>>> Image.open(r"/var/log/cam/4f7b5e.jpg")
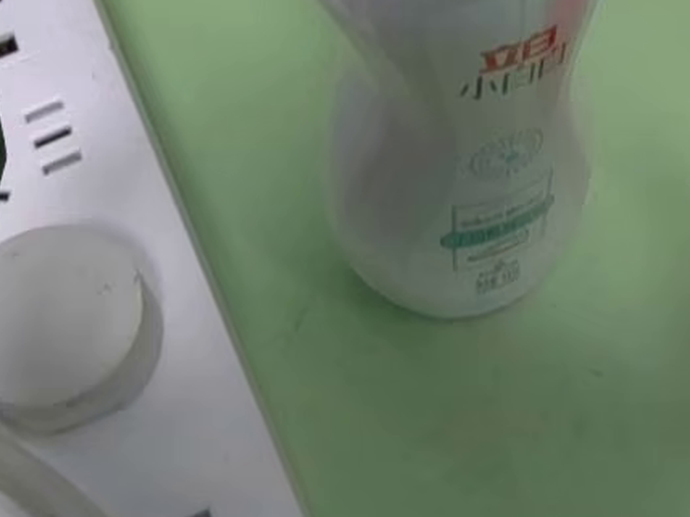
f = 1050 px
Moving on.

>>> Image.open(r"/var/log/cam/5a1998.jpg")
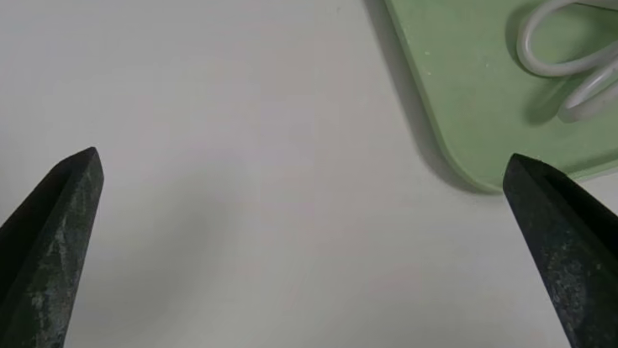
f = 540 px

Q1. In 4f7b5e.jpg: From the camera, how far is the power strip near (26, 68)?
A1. 20.2 centimetres

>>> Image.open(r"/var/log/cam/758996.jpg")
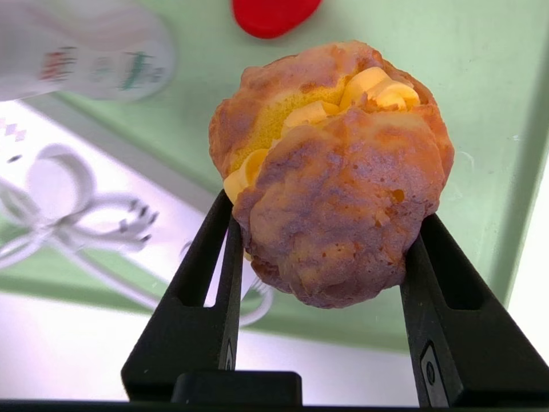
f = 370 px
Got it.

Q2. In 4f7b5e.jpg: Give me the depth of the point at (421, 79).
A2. 13.0 centimetres

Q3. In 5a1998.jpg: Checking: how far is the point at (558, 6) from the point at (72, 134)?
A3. 24.5 centimetres

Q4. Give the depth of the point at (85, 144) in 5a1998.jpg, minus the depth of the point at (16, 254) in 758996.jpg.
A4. 4.1 centimetres

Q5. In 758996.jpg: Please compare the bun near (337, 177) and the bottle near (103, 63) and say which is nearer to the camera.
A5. The bun

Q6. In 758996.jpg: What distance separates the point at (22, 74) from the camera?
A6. 11.3 centimetres

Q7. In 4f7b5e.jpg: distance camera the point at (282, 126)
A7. 22.8 centimetres

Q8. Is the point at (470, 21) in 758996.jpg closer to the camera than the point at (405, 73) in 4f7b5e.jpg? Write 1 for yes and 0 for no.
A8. 0

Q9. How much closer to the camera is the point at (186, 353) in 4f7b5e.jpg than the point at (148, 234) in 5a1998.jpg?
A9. 7.5 centimetres

